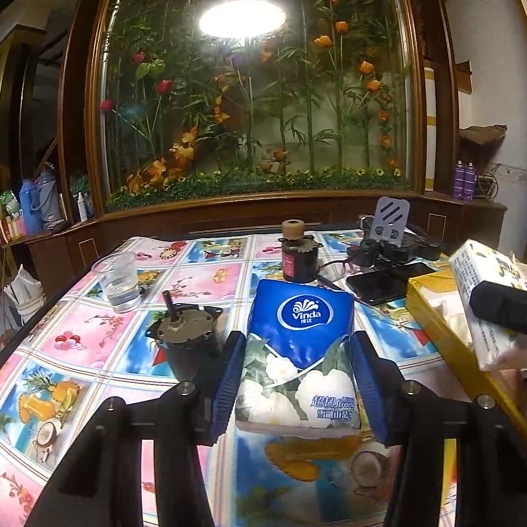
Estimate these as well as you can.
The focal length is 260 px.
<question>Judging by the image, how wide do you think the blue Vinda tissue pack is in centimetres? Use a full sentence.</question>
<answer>A grasp on the blue Vinda tissue pack requires a jaw opening of about 4.6 cm.</answer>
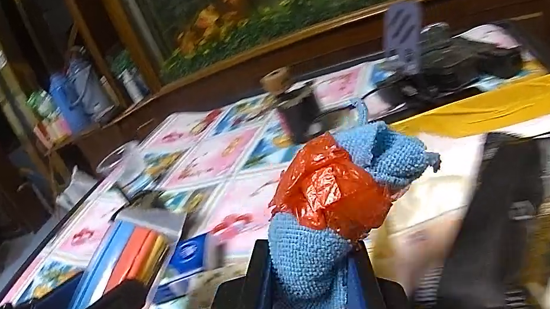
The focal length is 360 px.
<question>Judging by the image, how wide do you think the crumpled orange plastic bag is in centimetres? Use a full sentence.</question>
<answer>A grasp on the crumpled orange plastic bag requires a jaw opening of about 2.5 cm.</answer>
